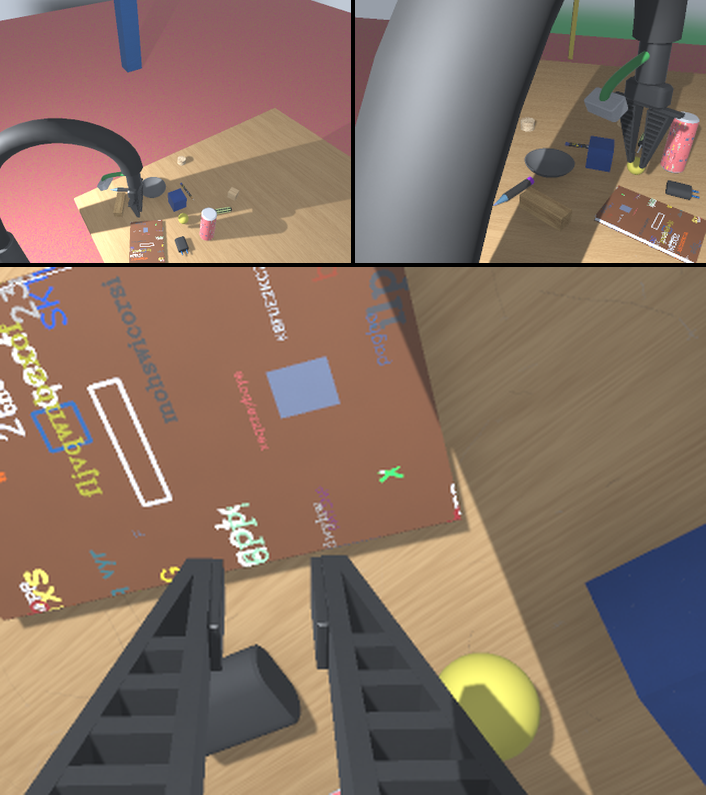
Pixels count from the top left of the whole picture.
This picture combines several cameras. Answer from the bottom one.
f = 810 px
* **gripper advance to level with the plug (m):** 0.105
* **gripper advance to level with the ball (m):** 0.089
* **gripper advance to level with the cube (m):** 0.073
